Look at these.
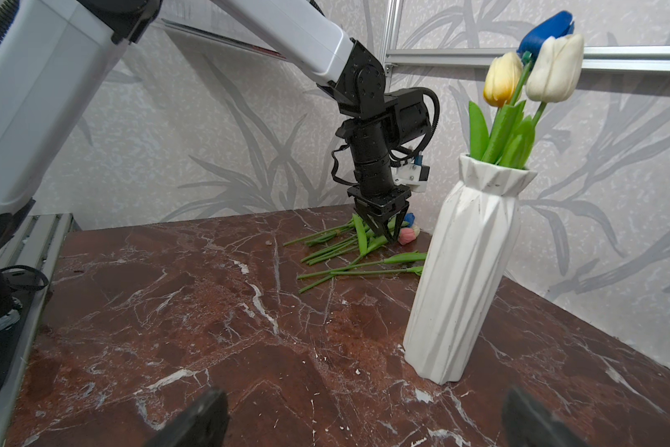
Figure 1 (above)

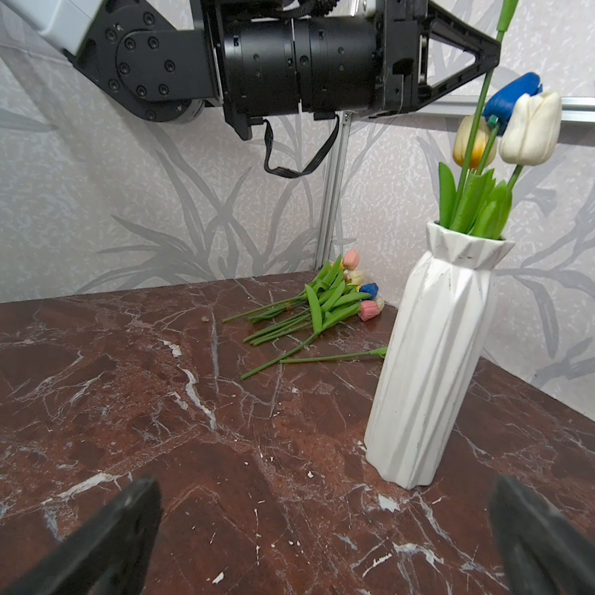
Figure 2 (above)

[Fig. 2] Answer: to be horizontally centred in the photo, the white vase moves left.
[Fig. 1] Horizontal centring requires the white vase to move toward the left.
